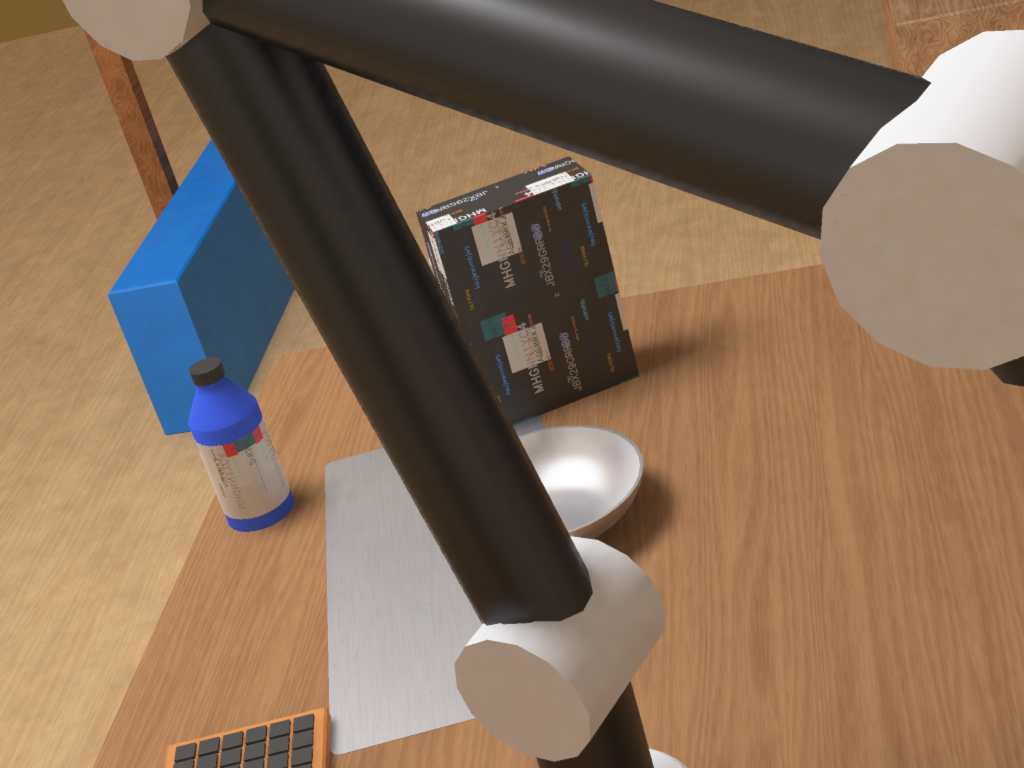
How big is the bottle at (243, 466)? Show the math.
True span ≈ 17.3 cm
Endpoints: (202, 359), (266, 527)
Apparent span = sqrt((266 - 202)^2 + (527 - 359)^2) = 180 px
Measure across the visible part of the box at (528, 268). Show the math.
True span ≈ 23.0 cm
Endpoints: (497, 182), (576, 400)
Apparent span = sqrt((576 - 497)^2 + (400 - 182)^2) = 232 px
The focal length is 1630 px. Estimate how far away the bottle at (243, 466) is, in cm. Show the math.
Depth = focal length * true span / apparent span = 1630 * 17.3 / 180 = 156.7 cm
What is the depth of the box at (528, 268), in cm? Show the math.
Depth = focal length * true span / apparent span = 1630 * 23.0 / 232 = 161.6 cm
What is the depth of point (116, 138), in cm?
478.4
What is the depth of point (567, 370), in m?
1.585
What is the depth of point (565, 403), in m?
1.600
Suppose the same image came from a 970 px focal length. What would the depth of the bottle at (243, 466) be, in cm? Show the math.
Depth = focal length * true span / apparent span = 970 * 17.3 / 180 = 93.2 cm
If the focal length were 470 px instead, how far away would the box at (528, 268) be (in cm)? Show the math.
Depth = focal length * true span / apparent span = 470 * 23.0 / 232 = 46.6 cm
